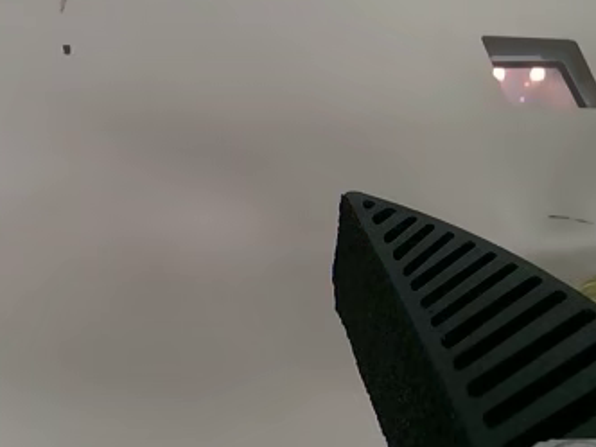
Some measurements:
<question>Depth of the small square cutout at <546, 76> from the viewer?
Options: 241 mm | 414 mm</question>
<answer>414 mm</answer>
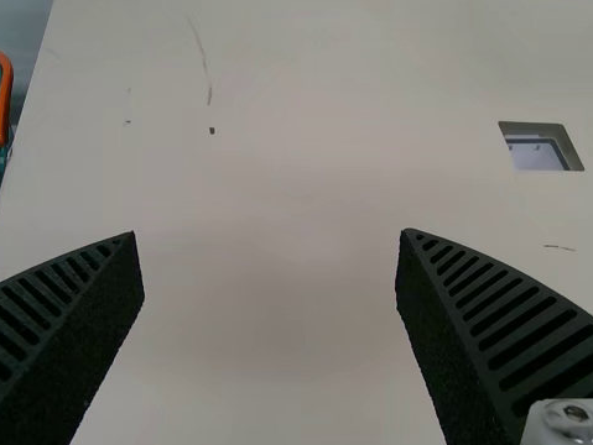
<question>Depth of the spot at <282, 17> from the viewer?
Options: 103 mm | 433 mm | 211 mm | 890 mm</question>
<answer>433 mm</answer>
